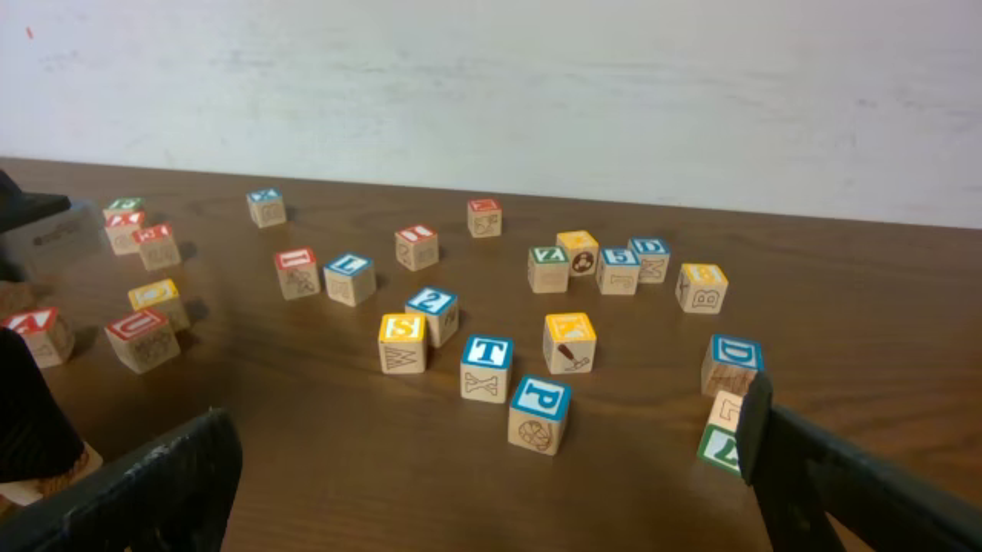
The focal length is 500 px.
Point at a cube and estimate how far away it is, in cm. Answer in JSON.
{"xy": [540, 400], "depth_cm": 28.4}
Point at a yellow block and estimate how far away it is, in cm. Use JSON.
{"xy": [404, 327], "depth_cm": 34.5}
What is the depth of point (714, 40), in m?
0.506
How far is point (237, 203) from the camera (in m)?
0.585
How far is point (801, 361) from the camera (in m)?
0.374
